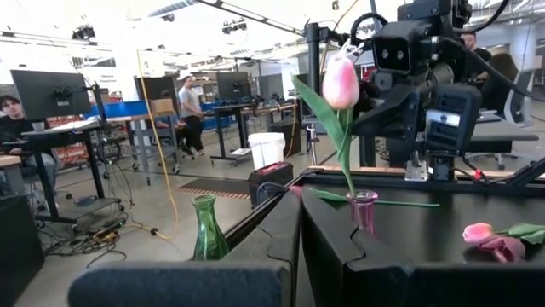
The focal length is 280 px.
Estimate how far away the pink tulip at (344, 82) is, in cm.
28.0
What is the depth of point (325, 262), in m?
0.07
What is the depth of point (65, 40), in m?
4.93
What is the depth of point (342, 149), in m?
0.29
